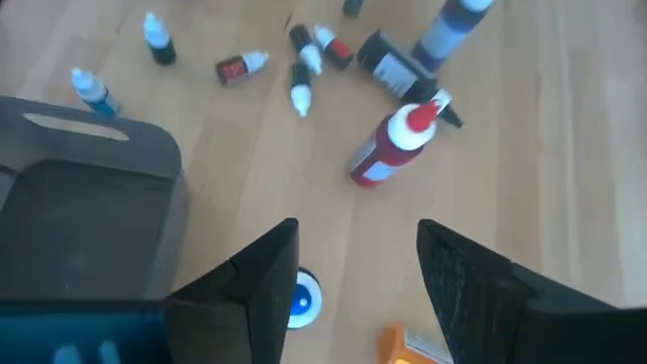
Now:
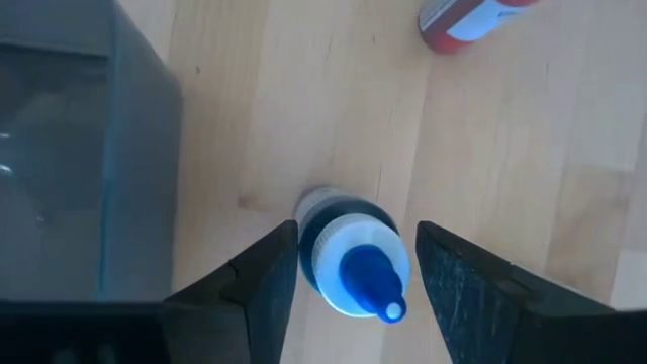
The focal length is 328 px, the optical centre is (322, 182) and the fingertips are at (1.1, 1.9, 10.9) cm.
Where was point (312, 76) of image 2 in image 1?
[278, 195]
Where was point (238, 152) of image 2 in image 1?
[224, 242]
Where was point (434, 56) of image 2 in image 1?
[358, 188]
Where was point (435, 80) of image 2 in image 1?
[359, 203]
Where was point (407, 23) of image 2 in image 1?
[340, 169]
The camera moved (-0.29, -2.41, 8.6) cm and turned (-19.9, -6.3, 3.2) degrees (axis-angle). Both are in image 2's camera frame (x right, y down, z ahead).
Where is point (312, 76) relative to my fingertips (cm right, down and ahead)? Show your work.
Match in image 1: (278, 195)
Lens distortion: small
Without the rotation = (278, 195) rotated by (19.9, 6.3, -3.2) degrees = (311, 80)
Disparity in y = 80 - 76 = 4 px, too small to triangulate
Estimated depth ~ 17.5 cm
Right of the camera = (x - centre x) * depth / focal length = (312 - 322) * 17.5 / 328 = -0.5 cm
Down from the camera = (y - centre y) * depth / focal length = (76 - 182) * 17.5 / 328 = -5.7 cm
From the fingertips = (right, down, depth) - fingertips = (-0.5, -5.7, 17.5) - (1.1, 1.9, 10.9) = (-1.6, -7.6, 6.6) cm
Between the fingers? no
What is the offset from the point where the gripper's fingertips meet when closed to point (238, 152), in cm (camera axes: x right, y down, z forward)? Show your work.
Match in image 1: (224, 242)
Lens distortion: small
Without the rotation = (224, 242) rotated by (19.9, 6.3, -3.2) degrees = (263, 131)
Disparity in x = 263 - 238 = 25 px
Pixels from centre = 263 - 322 = -59 px
Depth = (focal length * move right - pixels from centre * move ahead) / disparity = (328 * (-0.29) - (-59) * 8.6) / 25 = (-95.12 - (-507.4)) / 25 = 412.28 / 25 = 16.5 cm
Right of the camera = (x - centre x) * depth / focal length = (238 - 322) * 16.5 / 328 = -4.2 cm
Down from the camera = (y - centre y) * depth / focal length = (152 - 182) * 16.5 / 328 = -1.5 cm
From the fingertips = (right, down, depth) - fingertips = (-4.2, -1.5, 16.5) - (1.1, 1.9, 10.9) = (-5.3, -3.4, 5.6) cm
Between the fingers? no
